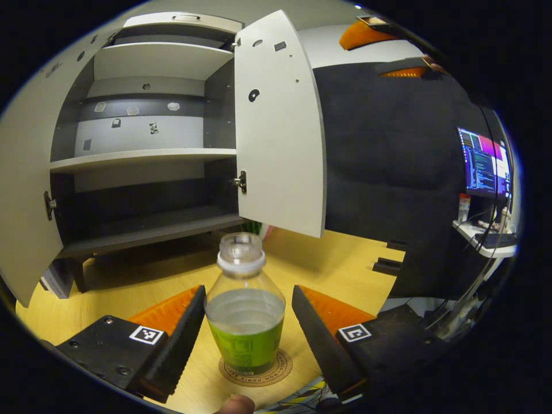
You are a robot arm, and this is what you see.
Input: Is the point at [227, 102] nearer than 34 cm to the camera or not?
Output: No.
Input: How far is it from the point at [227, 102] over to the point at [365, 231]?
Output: 129.1 cm.
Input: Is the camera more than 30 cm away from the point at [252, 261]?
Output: No.
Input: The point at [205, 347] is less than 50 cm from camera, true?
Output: Yes.
